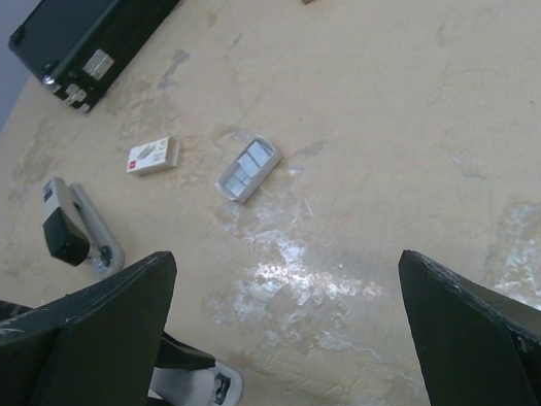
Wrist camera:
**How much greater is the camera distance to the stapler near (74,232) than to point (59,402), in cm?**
29.7 cm.

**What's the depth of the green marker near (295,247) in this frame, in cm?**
Green marker not found.

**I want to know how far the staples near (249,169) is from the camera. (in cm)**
35.3 cm.

